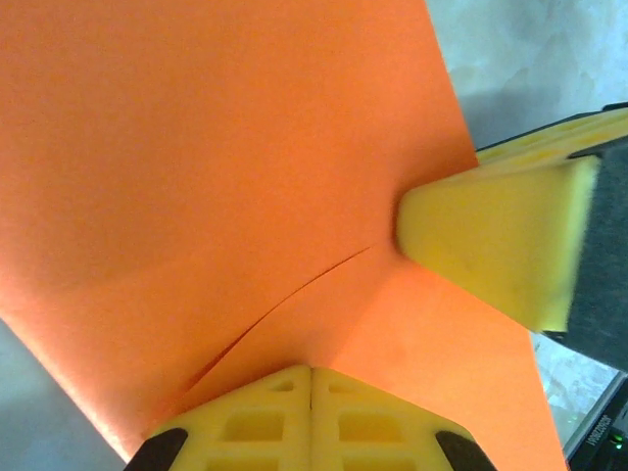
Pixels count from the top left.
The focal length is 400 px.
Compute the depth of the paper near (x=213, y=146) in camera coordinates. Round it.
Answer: 3 in
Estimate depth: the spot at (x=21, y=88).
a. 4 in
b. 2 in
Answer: b. 2 in
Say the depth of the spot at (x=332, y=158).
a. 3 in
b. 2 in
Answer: a. 3 in
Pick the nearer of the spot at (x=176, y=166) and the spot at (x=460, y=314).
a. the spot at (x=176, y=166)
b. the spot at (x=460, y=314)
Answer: a. the spot at (x=176, y=166)
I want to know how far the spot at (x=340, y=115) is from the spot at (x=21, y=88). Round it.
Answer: 2 in
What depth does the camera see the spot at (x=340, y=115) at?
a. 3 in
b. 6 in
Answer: a. 3 in
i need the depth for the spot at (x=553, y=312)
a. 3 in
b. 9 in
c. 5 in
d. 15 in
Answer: a. 3 in
